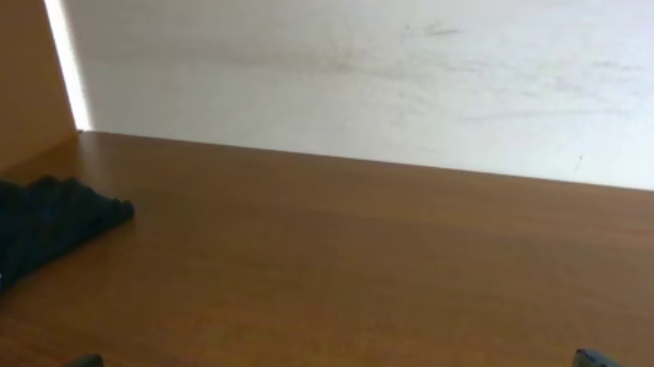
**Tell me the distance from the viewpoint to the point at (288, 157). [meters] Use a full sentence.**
Relative to the camera, the point at (288, 157) sits at a depth of 0.655 m.

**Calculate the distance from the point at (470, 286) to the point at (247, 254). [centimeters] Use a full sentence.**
distance from the point at (470, 286) to the point at (247, 254) is roughly 20.3 cm

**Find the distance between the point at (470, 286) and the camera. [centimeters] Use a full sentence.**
From the viewpoint of this photo, the point at (470, 286) is 39.6 cm away.

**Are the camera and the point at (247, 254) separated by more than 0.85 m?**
No.

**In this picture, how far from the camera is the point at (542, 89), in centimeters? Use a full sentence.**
The point at (542, 89) appears at a camera distance of 55.2 cm.

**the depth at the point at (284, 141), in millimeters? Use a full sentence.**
Along the camera's viewing axis, the point at (284, 141) is 669 mm out.

